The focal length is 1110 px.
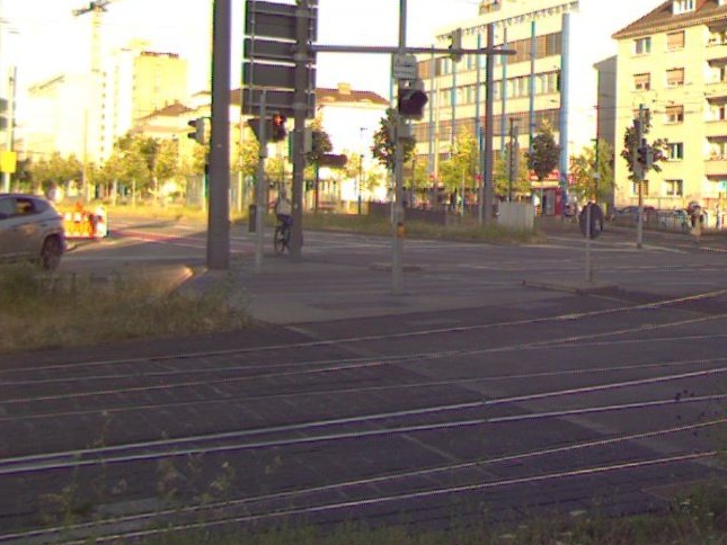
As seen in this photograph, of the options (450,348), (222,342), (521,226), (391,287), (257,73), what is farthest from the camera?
(521,226)

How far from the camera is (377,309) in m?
13.5

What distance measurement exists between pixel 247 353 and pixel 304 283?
6.99 meters

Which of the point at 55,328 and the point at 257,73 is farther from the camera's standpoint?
the point at 257,73

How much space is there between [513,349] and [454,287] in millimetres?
6176

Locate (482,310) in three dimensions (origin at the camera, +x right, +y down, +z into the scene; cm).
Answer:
(147, 45, 1367)

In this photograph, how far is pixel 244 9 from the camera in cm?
2772

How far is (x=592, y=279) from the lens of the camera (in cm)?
1756

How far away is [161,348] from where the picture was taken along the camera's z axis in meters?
10.7

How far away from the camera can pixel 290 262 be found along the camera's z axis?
75.7 ft

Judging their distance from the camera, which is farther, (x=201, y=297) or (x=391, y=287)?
(x=391, y=287)

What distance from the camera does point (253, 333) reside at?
11627 mm

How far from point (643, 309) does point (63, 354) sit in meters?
6.96

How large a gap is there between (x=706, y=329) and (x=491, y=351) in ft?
9.53

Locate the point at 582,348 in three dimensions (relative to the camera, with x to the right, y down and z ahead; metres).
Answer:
(2.01, 0.69, 10.16)

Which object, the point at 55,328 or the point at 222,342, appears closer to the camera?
the point at 222,342

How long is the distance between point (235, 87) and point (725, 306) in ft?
54.2

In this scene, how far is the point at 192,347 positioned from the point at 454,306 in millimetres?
4158

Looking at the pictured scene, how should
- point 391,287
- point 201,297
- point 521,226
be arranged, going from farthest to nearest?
point 521,226, point 391,287, point 201,297

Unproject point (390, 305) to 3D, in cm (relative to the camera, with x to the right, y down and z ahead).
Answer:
(37, 39, 1391)

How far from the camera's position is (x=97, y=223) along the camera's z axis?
44958 millimetres

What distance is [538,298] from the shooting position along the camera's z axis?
14777 mm

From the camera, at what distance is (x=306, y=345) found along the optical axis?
10.6 meters
